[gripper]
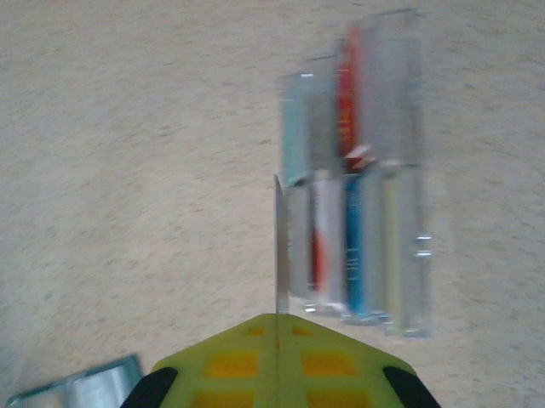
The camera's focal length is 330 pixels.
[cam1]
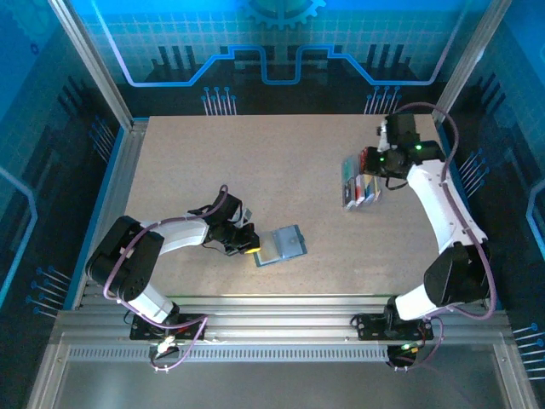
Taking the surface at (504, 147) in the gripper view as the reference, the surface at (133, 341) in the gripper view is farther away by 2.1in.
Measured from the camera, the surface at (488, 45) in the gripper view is 11.3in away.
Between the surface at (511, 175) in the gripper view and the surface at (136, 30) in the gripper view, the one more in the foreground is the surface at (511, 175) in the gripper view.
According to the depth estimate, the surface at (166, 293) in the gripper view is 12.8in from the camera.
